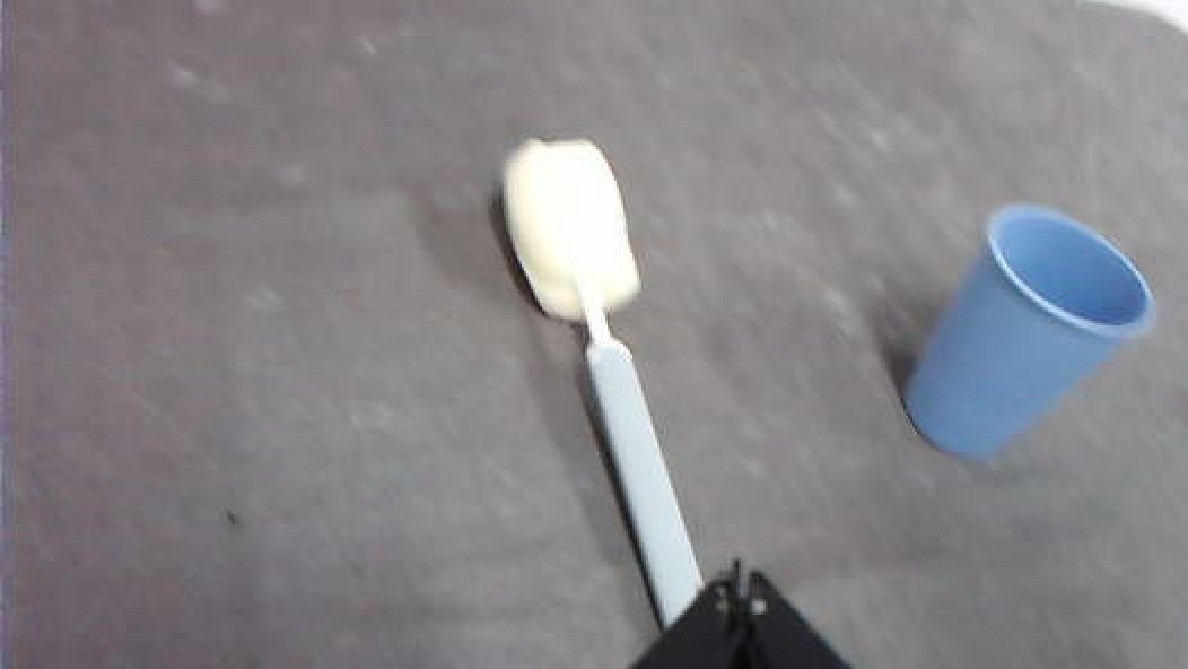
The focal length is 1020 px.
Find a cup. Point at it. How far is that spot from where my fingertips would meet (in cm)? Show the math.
Where the fingertips would meet: pixel (739, 606), depth ≈ 13.3 cm
Cup: pixel (1017, 319), depth ≈ 44.1 cm
Forward = object depth − fingertip depth = 44.1 − 13.3 = 30.8 cm
Right of the fingertips ≈ 11.9 cm
Down from the fingertips ≈ -6.1 cm
Straight-line distance = √(forward² + right² + down²) = √(30.8² + 11.9² + (-6.1)²) = 33.6 cm
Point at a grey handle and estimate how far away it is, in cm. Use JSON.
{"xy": [656, 511], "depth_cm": 40.0}
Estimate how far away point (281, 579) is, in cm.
34.4
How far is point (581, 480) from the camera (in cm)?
41.8
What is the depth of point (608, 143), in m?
0.582
